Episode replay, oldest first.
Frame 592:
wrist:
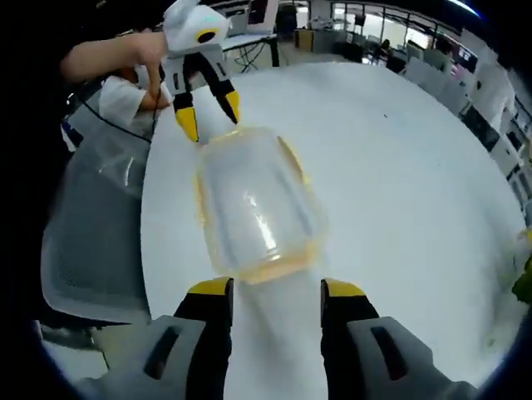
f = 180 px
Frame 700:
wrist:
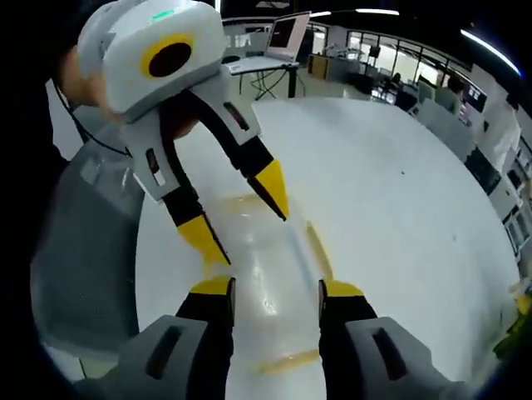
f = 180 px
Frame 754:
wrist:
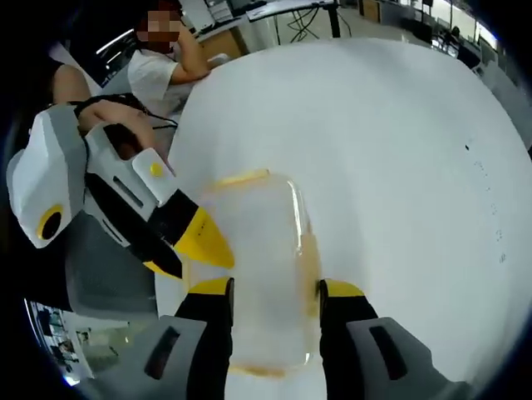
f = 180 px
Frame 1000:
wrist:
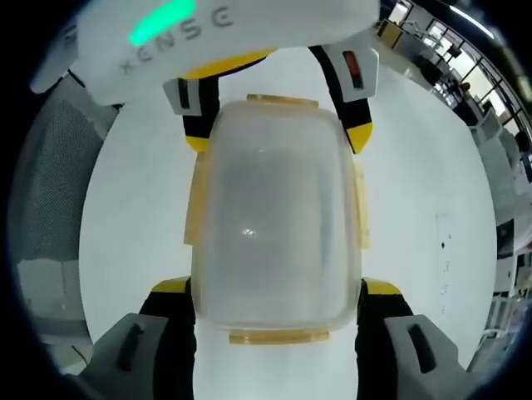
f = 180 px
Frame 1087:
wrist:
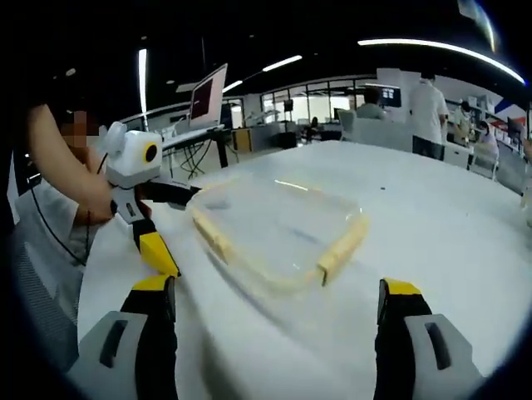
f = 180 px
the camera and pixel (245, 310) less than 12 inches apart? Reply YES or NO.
YES

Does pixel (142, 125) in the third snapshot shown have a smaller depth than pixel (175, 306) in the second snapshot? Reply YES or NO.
YES

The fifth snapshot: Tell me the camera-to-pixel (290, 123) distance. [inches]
191.1

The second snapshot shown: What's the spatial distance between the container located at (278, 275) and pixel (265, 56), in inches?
36.3

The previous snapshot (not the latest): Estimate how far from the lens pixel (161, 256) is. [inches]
6.1

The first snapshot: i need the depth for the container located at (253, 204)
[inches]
9.7

